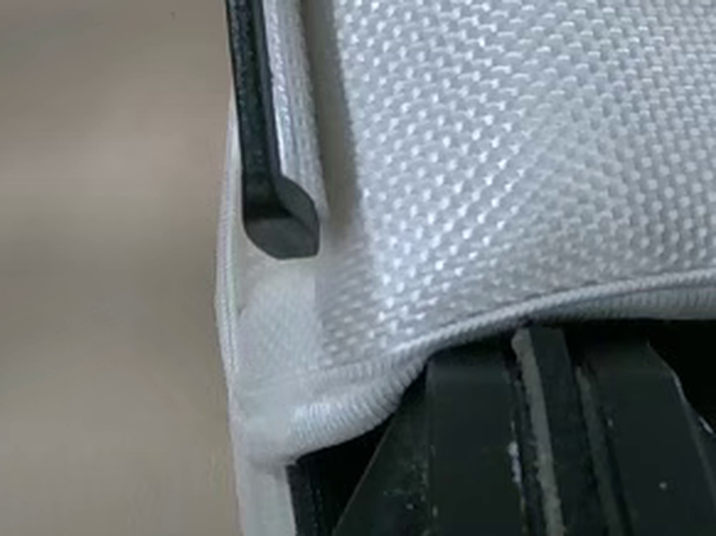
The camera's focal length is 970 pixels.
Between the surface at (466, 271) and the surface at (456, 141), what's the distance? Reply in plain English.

Around 1.2 cm, point to point.

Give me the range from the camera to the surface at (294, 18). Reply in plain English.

8.8 cm or so.

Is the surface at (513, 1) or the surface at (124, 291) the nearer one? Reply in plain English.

That's the surface at (513, 1).

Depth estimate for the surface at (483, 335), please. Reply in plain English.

It's 7.9 cm away.

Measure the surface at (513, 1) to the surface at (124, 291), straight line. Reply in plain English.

They're about 7.3 cm apart.

